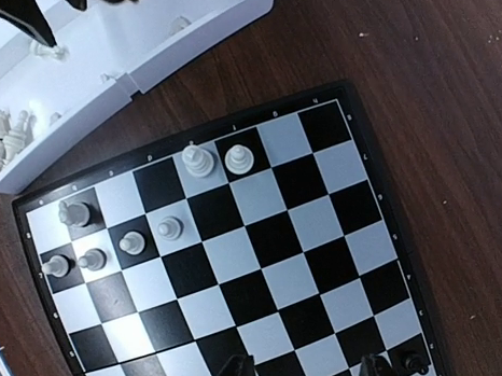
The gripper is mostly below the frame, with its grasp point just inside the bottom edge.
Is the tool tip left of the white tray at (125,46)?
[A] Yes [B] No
[B]
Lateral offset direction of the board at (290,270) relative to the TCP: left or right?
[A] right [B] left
[B]
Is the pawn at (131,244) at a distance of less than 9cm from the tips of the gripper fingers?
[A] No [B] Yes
[A]
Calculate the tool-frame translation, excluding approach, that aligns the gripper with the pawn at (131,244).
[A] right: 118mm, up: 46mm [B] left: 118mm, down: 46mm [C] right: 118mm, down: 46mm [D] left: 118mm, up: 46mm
[B]
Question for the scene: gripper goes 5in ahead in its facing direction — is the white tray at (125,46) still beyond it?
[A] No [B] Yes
[B]
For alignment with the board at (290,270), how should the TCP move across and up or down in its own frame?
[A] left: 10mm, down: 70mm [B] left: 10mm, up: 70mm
[A]
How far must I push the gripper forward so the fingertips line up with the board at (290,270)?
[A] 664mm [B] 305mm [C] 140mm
[C]
